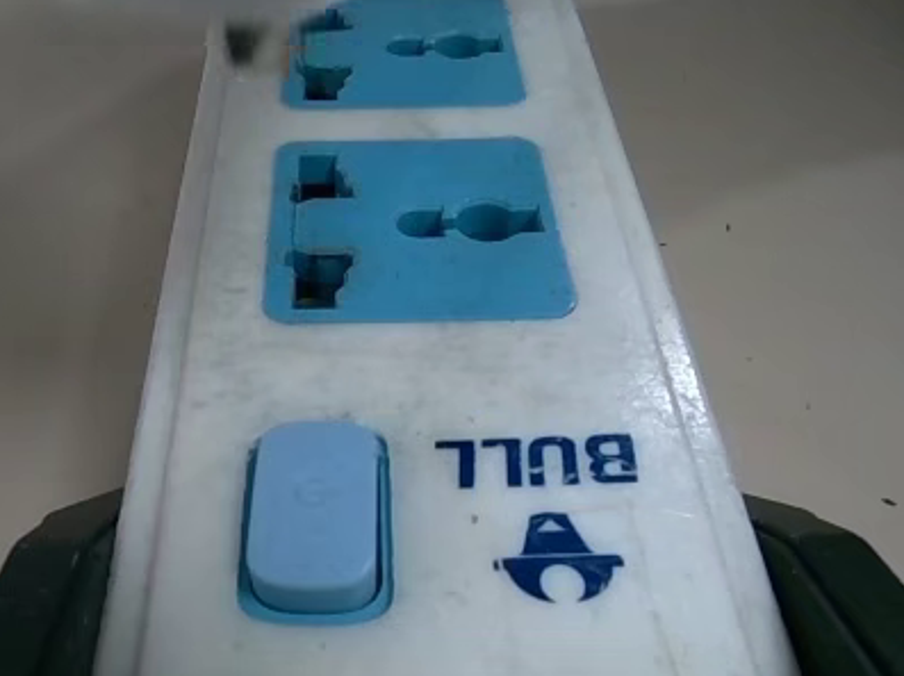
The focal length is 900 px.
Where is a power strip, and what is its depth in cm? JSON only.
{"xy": [440, 595], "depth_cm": 7.5}
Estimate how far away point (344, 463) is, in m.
0.079
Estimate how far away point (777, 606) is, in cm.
7.5
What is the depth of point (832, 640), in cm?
6.9
